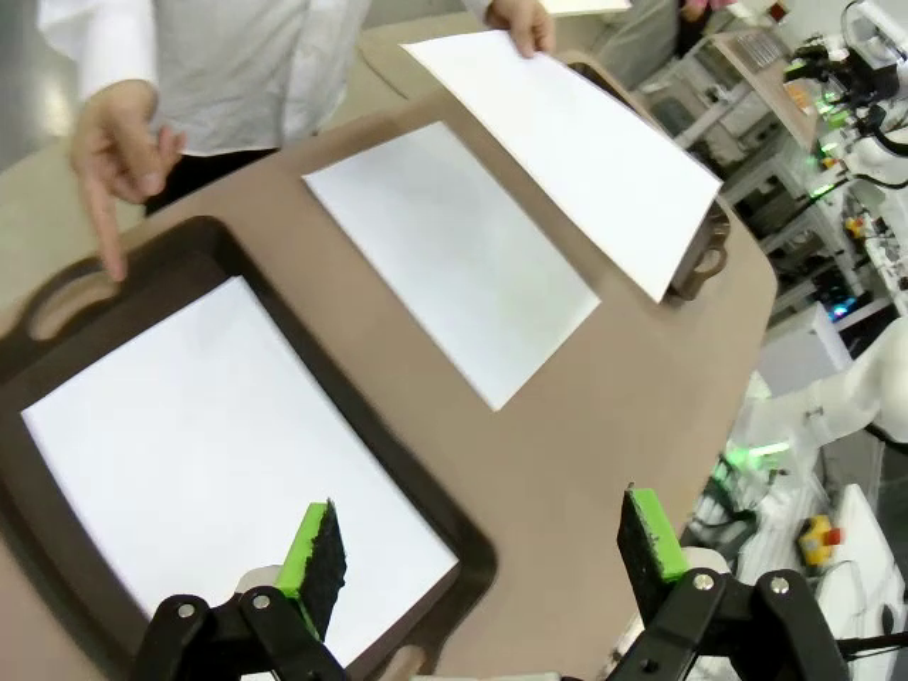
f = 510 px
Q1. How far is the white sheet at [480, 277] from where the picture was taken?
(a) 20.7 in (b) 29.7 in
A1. a

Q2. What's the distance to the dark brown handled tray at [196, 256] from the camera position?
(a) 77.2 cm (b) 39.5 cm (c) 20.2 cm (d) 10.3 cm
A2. b

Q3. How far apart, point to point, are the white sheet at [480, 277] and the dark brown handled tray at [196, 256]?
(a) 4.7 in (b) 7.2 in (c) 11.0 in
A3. c

